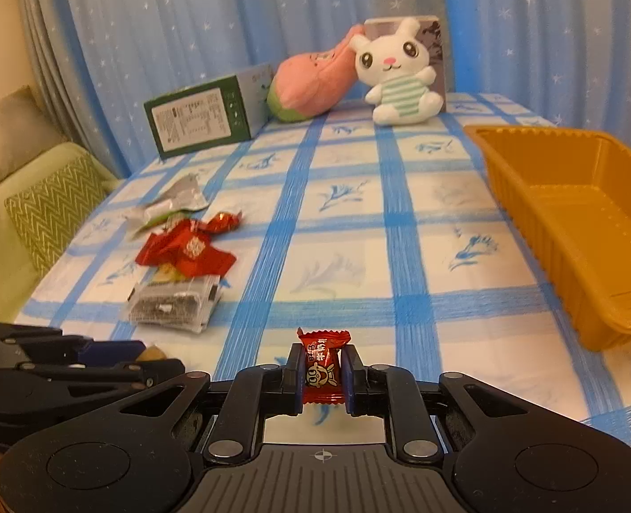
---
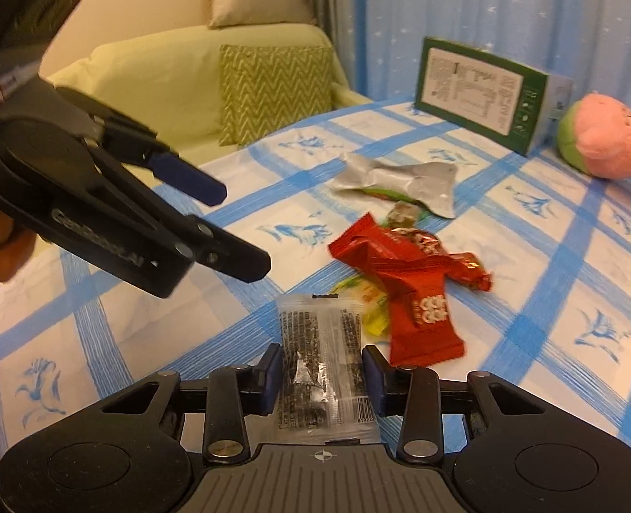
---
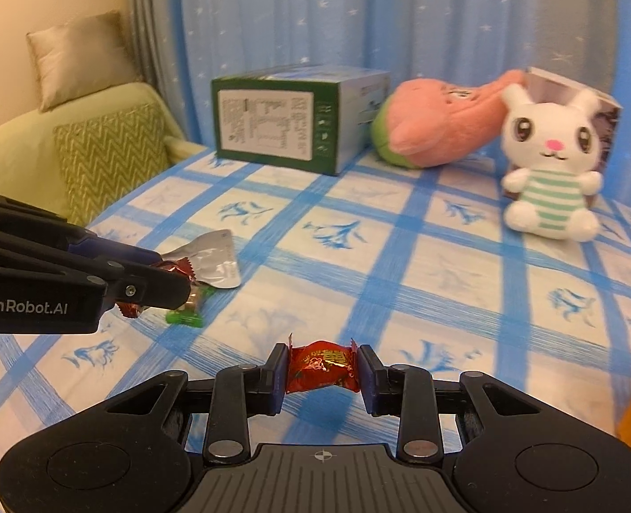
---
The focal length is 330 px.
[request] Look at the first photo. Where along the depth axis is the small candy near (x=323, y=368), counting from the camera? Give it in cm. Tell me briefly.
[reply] The camera is 12.9 centimetres from the small candy near (x=323, y=368).
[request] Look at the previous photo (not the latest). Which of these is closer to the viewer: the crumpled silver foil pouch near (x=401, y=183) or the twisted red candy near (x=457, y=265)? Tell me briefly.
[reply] The twisted red candy is nearer.
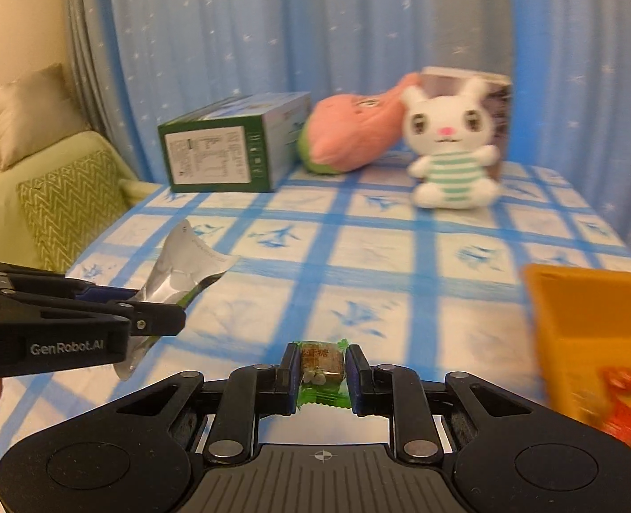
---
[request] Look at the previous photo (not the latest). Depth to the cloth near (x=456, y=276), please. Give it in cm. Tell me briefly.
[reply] Around 27.6 centimetres.
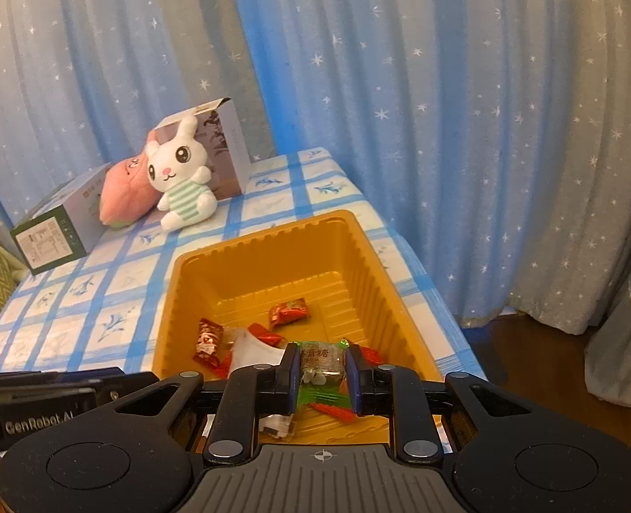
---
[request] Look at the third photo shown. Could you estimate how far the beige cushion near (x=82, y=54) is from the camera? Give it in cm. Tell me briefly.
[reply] Somewhere near 85.4 centimetres.
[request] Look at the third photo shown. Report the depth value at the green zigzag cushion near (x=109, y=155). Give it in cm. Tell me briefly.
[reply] Approximately 89.6 centimetres.
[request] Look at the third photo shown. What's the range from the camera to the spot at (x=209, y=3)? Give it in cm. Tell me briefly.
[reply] 84.8 centimetres from the camera.
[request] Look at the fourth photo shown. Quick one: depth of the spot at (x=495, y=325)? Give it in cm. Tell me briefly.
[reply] 26.7 centimetres or so.
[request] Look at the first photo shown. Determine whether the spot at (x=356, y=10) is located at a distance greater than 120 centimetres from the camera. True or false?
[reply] False
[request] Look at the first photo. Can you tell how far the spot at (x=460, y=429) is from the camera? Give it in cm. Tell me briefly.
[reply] About 6.5 centimetres from the camera.
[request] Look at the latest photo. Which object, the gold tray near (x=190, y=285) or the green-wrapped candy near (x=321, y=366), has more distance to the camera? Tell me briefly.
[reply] It would be the gold tray.
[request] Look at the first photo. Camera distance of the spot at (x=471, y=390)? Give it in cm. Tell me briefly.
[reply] Estimated at 7.7 centimetres.
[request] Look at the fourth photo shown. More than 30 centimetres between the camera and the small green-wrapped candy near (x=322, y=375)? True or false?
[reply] False
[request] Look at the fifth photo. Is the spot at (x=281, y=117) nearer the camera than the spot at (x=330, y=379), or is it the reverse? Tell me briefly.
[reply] The spot at (x=330, y=379) sits closer.
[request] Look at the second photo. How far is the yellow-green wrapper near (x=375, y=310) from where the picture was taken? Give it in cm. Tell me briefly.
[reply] It's roughly 20.0 centimetres from the lens.
